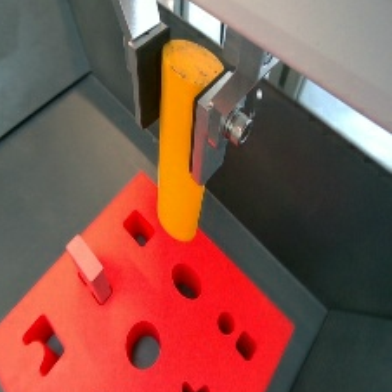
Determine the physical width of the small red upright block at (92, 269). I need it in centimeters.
I'd estimate 2.3 cm.
